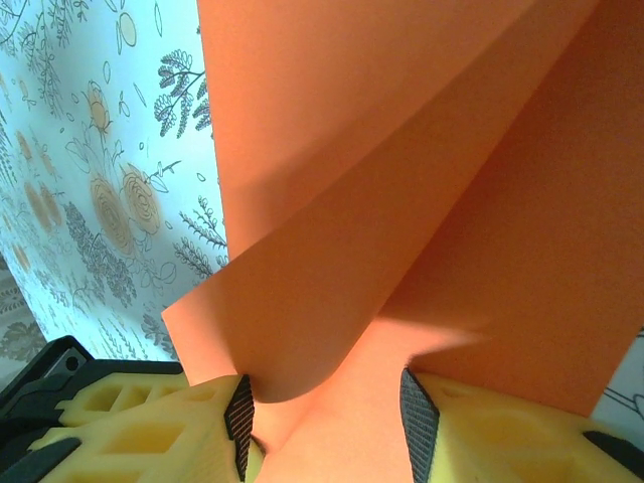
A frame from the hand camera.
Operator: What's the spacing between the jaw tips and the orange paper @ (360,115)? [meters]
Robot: 0.06 m from the fingertips.
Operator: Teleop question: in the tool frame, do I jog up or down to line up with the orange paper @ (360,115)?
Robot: Go up.
